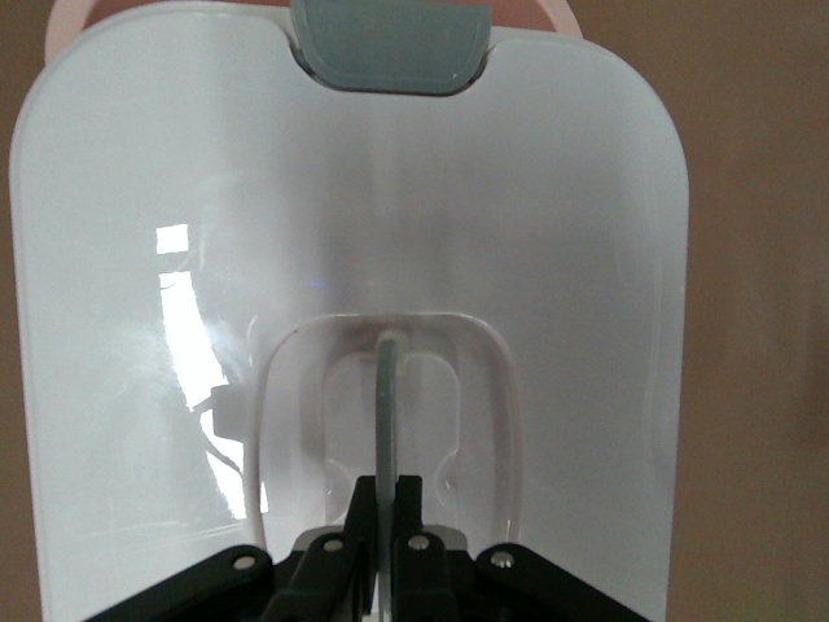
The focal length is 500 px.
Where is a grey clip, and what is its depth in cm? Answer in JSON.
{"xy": [390, 46], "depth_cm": 17.2}
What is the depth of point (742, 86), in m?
0.39
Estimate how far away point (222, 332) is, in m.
0.18
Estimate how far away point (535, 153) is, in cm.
18.5
